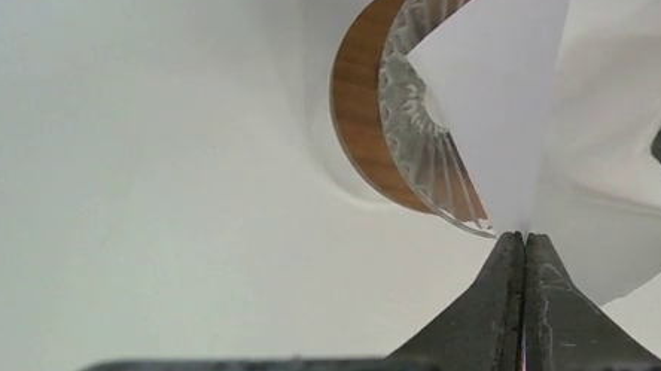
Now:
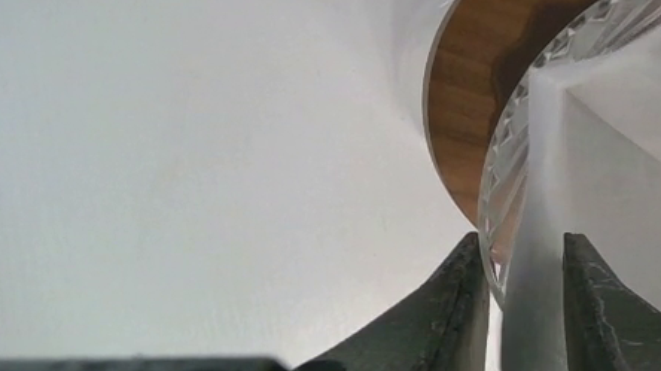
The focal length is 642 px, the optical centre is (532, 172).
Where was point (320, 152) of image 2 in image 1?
[249, 202]
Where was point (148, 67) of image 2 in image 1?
[98, 141]
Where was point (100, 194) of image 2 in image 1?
[53, 251]
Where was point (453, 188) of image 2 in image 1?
[356, 157]
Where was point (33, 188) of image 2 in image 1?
out of view
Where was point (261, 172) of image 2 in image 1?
[197, 222]
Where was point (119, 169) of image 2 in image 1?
[72, 228]
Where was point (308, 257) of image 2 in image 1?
[242, 294]
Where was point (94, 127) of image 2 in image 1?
[50, 193]
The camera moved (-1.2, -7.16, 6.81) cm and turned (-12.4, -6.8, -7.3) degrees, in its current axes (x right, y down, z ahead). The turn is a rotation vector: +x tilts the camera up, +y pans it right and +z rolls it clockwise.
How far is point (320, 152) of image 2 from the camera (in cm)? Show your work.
In image 1: (249, 202)
Lens distortion: small
With the camera's turn undone = (249, 202) rotated by (12.4, 6.8, 7.3) degrees = (339, 33)
Disparity in y = 33 - 152 = -119 px
Pixels from centre = 33 - 172 = -139 px
Depth = (focal length * move down - pixels from centre * move ahead) / disparity = (642 * (-7.16) - (-139) * 6.81) / (-119) = (-4596.72 - (-946.59)) / (-119) = -3650.13 / (-119) = 30.7 cm
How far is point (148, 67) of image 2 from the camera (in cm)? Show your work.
In image 1: (98, 141)
Lens distortion: small
With the camera's turn undone = (98, 141) rotated by (12.4, 6.8, 7.3) degrees = (202, -44)
Disparity in y = -44 - 67 = -111 px
Pixels from centre = -44 - 172 = -216 px
Depth = (focal length * move down - pixels from centre * move ahead) / disparity = (642 * (-7.16) - (-216) * 6.81) / (-111) = (-4596.72 - (-1470.96)) / (-111) = -3125.76 / (-111) = 28.2 cm
